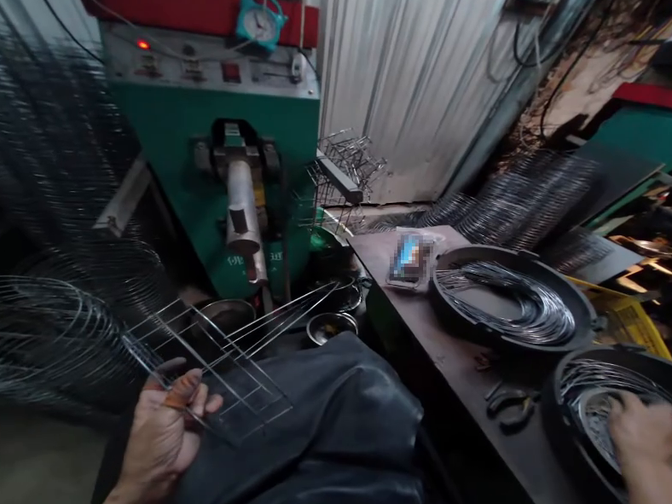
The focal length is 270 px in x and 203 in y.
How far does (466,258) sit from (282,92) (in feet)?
2.37

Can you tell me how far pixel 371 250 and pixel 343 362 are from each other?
438 mm

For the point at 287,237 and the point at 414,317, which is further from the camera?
the point at 287,237

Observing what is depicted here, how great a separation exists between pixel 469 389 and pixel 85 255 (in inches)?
43.51

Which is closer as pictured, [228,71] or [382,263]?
[228,71]

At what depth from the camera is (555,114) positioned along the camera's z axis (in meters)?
1.59

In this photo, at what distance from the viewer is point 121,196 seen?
506mm

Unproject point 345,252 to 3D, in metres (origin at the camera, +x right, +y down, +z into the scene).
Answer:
(0.041, 0.003, 1.045)

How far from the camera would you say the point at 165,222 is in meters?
0.90

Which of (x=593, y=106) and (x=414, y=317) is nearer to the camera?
(x=414, y=317)

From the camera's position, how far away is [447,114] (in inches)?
50.18

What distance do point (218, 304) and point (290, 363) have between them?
0.65 metres

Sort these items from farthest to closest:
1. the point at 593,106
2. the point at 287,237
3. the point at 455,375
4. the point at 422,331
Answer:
the point at 593,106
the point at 287,237
the point at 422,331
the point at 455,375

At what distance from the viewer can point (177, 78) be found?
0.47 meters

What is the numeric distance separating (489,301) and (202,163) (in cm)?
83.4

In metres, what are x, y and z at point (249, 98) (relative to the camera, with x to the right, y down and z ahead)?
(-0.162, -0.383, 0.515)

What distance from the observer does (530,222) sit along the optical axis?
119.0 centimetres

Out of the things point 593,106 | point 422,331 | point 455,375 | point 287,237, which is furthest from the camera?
point 593,106

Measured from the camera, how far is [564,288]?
2.276 feet

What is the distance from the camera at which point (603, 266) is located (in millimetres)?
1354

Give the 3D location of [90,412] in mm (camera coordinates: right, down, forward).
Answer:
(-674, 588, 804)

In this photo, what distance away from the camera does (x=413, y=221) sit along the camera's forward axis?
1695 millimetres

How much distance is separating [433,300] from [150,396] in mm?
605
